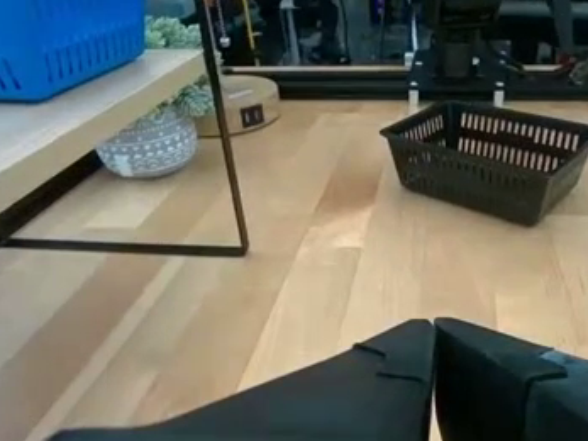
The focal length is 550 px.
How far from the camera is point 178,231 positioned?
0.517 meters

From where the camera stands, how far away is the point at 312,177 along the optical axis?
1.959ft

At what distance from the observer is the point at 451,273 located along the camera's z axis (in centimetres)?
40.6

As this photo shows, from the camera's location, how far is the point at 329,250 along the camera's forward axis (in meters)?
0.458

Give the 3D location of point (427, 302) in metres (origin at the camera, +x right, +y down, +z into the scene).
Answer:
(0.096, 0.058, 0.380)

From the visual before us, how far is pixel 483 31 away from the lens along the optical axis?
2.176 feet

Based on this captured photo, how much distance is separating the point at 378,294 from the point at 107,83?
0.723 feet

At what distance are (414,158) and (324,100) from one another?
0.383 meters

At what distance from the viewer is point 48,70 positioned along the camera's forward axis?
0.280 m

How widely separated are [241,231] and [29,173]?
23.4cm

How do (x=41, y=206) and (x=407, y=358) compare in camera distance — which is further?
(x=41, y=206)

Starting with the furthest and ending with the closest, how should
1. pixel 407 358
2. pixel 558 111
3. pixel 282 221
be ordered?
pixel 558 111
pixel 282 221
pixel 407 358

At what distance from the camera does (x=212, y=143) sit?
71.9 centimetres

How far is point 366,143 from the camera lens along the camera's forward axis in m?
0.675

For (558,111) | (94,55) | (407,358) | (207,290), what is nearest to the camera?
(407,358)

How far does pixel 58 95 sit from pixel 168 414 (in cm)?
17.8

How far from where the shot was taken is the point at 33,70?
272 millimetres

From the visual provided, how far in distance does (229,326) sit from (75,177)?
1.168 feet

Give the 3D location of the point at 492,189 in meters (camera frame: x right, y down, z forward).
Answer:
(0.171, -0.027, 0.455)

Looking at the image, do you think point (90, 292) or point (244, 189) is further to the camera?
point (244, 189)

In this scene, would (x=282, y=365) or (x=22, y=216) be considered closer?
(x=282, y=365)

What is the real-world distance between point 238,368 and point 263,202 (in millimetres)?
233

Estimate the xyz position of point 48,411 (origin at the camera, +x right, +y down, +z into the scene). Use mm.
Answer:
(-139, 110, 333)
